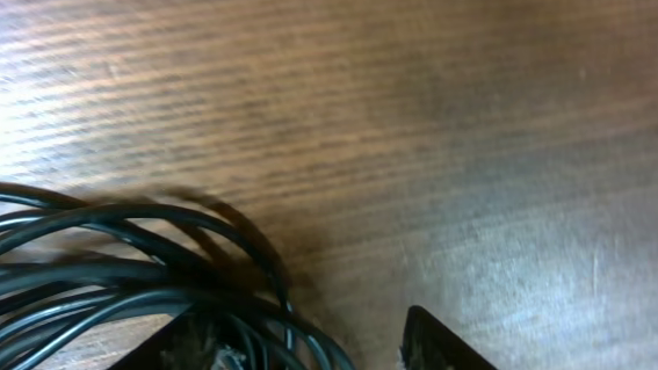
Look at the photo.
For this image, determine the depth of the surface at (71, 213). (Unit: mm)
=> approximately 87 millimetres
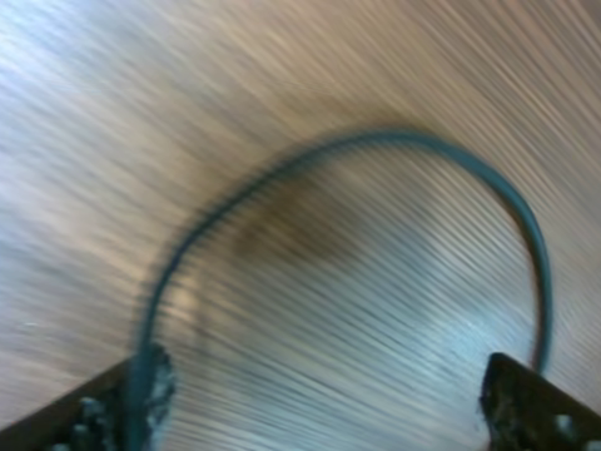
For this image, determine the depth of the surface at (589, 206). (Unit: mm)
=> approximately 137 millimetres
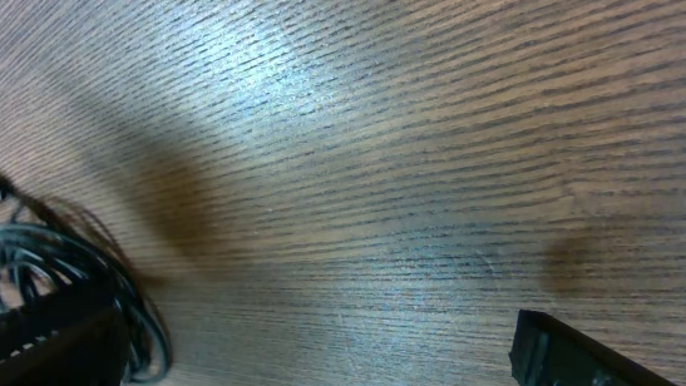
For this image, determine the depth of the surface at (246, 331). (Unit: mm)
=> approximately 172 millimetres
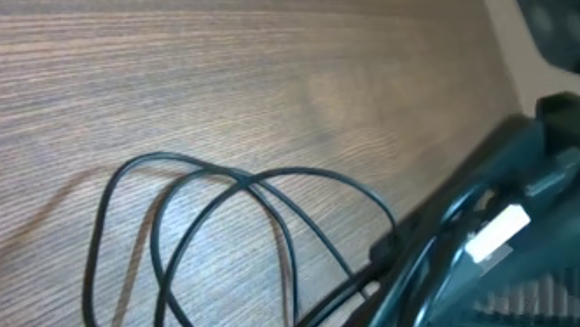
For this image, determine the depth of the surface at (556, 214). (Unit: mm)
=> approximately 145 millimetres
